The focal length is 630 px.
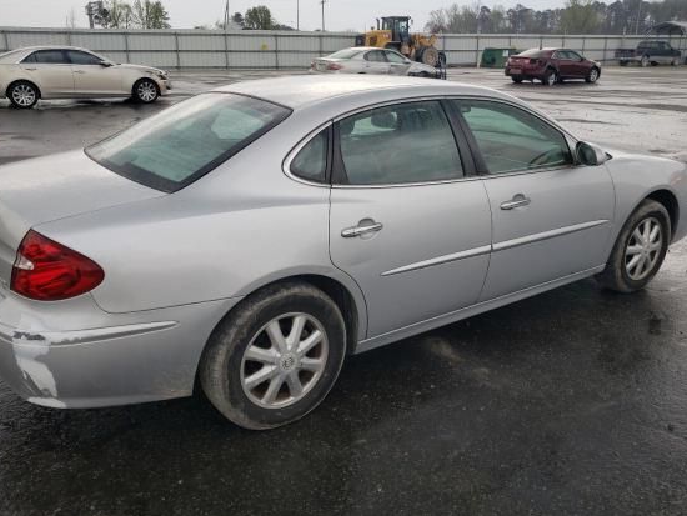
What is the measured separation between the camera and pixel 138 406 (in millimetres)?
3068

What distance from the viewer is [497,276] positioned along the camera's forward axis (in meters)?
3.57

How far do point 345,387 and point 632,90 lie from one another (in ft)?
82.2

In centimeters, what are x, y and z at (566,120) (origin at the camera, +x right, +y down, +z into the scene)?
(511, -316, 1446)

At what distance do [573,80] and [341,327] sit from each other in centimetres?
3123

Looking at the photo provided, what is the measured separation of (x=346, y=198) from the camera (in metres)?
2.91

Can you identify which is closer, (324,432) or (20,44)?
(324,432)

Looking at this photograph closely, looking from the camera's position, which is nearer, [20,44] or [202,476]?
[202,476]

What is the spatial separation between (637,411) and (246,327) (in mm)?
1974

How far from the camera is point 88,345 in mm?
2363

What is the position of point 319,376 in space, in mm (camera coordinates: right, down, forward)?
(-116, 564, 2988)

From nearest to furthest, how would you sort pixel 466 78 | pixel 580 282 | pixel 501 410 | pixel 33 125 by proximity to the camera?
pixel 501 410 → pixel 580 282 → pixel 33 125 → pixel 466 78

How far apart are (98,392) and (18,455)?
56 centimetres

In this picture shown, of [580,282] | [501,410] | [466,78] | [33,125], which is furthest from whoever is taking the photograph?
[466,78]

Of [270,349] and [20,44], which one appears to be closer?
[270,349]

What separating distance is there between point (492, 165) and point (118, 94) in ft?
49.8

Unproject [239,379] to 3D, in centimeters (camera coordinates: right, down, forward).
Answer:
(-45, 53, 273)

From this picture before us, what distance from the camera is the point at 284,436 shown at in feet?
9.45

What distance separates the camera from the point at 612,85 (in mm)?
27473

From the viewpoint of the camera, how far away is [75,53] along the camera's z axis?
15.8 metres

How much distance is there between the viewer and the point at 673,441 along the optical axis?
2895 millimetres

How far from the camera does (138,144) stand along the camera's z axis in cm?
331

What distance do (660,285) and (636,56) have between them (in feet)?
165
